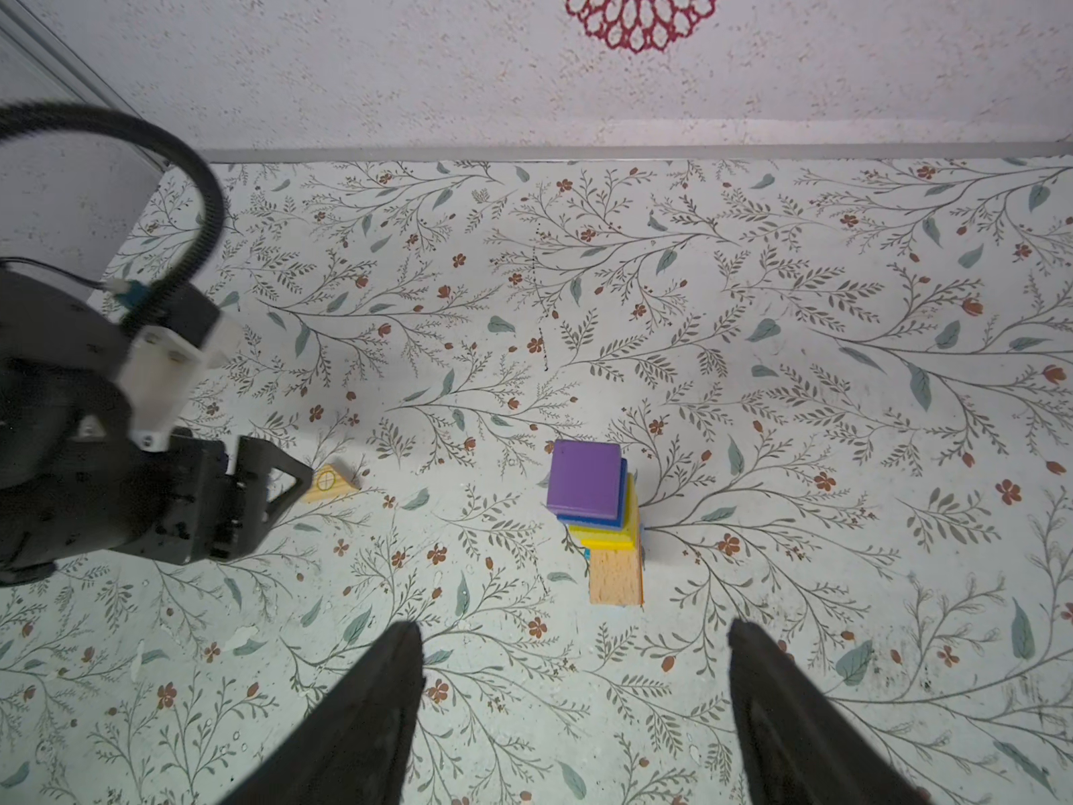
is the purple block at pixel (587,462) thinner than 1 cm across
True or false? -> False.
How far from the camera would you say the purple block at pixel (587,462) is? In centimetres, please. Round it. -> 20
